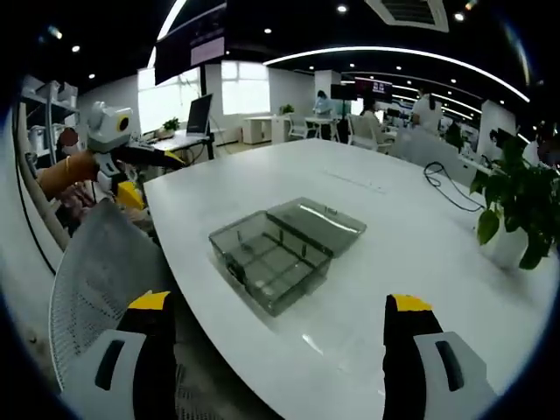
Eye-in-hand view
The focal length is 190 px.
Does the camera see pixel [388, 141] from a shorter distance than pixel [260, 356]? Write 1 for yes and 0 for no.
0
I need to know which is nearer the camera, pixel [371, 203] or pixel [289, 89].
pixel [371, 203]
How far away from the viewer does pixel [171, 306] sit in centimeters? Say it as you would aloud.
eight centimetres
